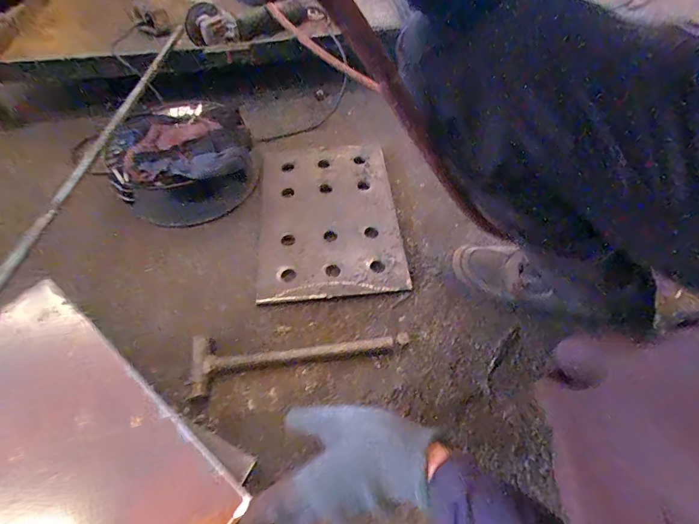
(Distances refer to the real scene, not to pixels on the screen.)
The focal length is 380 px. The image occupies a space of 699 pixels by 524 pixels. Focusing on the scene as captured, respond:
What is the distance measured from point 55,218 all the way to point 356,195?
1.554ft

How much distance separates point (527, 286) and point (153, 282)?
0.568m

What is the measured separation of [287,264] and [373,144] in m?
0.335

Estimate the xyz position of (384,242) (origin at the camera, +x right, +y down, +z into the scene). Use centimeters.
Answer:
(6.1, -3.4, 66.6)

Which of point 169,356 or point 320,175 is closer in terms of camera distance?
point 169,356

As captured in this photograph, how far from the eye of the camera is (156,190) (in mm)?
676

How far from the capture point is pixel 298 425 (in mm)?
317

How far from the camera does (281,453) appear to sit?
48.8cm

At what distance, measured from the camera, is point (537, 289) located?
0.537 metres

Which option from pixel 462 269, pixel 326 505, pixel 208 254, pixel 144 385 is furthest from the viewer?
pixel 208 254

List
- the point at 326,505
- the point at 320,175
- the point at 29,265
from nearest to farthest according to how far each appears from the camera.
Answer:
1. the point at 326,505
2. the point at 29,265
3. the point at 320,175

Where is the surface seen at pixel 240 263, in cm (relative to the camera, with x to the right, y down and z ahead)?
(-18.6, 0.3, 65.3)

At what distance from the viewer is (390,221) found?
697mm

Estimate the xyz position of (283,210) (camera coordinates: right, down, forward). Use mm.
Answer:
(-127, -99, 736)

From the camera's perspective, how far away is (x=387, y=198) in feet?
2.413

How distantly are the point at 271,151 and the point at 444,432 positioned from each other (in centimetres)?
67.4

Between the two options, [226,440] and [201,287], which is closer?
[226,440]

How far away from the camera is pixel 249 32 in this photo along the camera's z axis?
2.003ft

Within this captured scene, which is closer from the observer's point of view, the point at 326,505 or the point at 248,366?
the point at 326,505

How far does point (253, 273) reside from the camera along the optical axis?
64.9 centimetres

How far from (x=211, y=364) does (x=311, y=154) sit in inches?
18.59

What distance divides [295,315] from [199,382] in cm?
16.5

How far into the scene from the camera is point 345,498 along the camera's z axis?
0.281 metres
